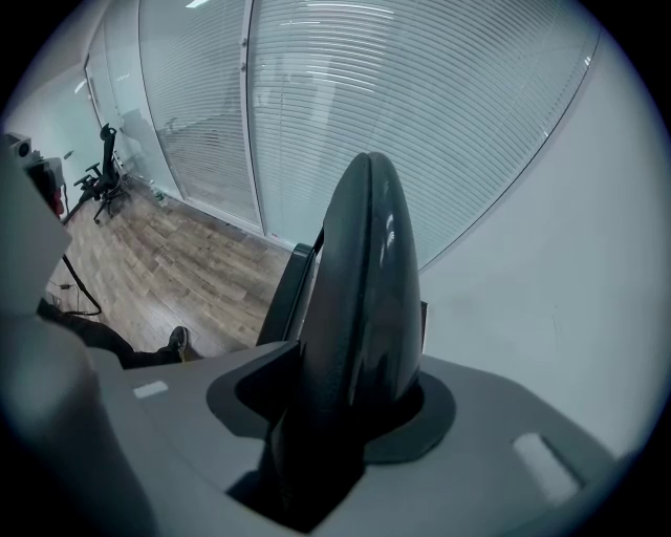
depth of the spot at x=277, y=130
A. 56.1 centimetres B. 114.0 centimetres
A. 56.1 centimetres
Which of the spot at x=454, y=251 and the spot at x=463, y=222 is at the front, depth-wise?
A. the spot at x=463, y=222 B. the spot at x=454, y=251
A. the spot at x=463, y=222
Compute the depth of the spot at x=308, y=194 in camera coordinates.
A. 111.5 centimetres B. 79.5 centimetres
B. 79.5 centimetres
